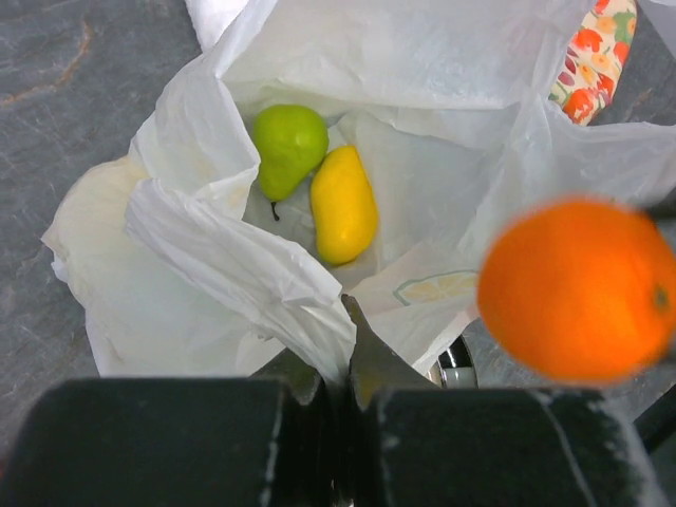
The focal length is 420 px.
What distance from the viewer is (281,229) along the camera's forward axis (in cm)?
41.4

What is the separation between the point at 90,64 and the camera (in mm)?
407

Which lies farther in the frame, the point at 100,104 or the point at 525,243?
the point at 100,104

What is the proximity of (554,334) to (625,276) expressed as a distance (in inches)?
1.26

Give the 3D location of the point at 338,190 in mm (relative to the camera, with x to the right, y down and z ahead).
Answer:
(-5, -60, 384)

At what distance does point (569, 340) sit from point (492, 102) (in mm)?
197

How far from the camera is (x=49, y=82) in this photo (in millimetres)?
393

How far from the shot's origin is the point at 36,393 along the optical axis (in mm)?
333

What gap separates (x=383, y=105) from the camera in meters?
0.337

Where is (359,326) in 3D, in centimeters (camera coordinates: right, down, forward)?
(0.4, 2.0, 11.3)

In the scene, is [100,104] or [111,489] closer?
[111,489]

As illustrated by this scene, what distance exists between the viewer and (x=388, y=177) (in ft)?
1.224

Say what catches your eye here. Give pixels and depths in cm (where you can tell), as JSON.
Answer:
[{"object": "green pear", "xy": [287, 143], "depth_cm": 37.4}, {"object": "orange", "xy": [578, 290], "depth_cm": 14.8}, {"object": "plastic bag", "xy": [223, 255]}, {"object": "yellow banana", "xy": [343, 206], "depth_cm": 38.0}]

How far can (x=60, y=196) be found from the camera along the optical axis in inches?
14.65

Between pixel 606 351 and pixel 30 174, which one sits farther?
pixel 30 174

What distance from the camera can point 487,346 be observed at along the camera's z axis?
0.441m

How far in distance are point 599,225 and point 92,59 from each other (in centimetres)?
46.8

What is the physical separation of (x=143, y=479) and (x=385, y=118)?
0.364 metres
